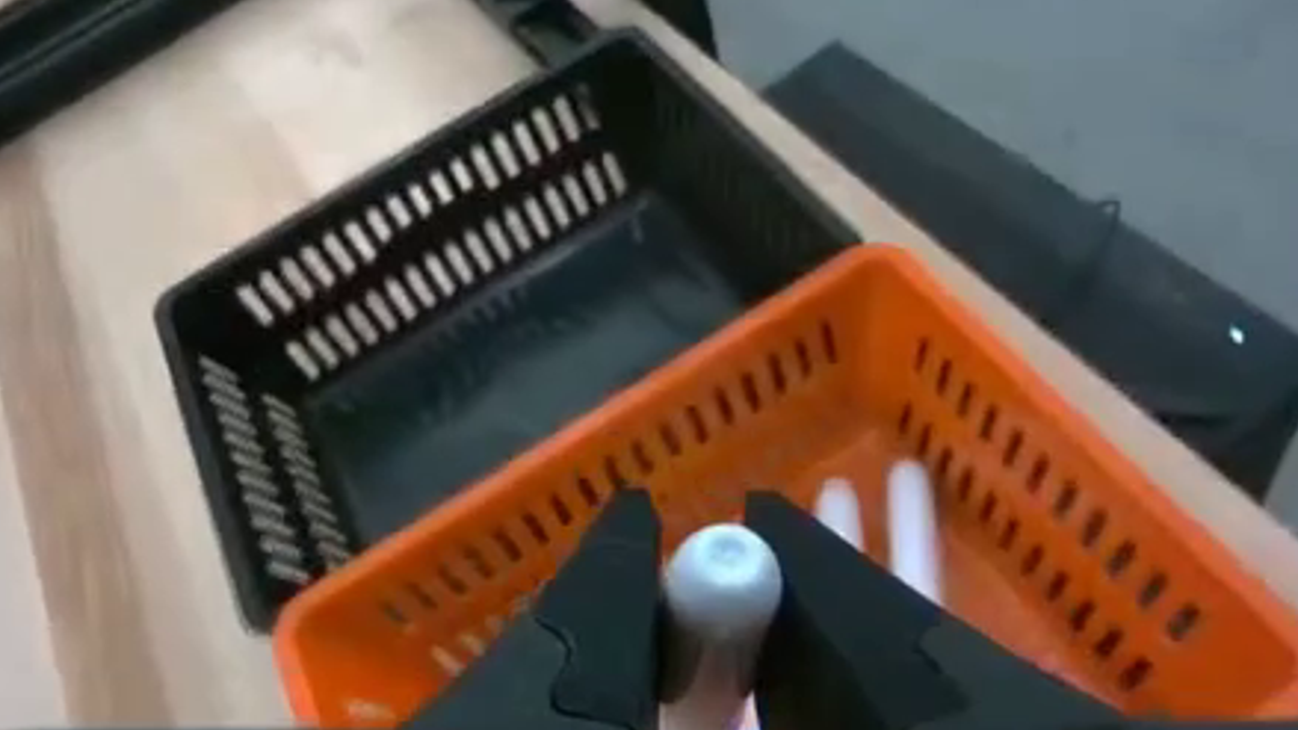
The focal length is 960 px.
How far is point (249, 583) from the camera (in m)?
0.203
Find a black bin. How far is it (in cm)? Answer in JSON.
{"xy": [501, 276], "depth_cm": 29.8}
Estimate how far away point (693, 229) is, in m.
0.287
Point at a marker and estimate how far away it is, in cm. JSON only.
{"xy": [725, 571], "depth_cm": 8.3}
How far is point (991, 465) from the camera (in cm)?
20.1
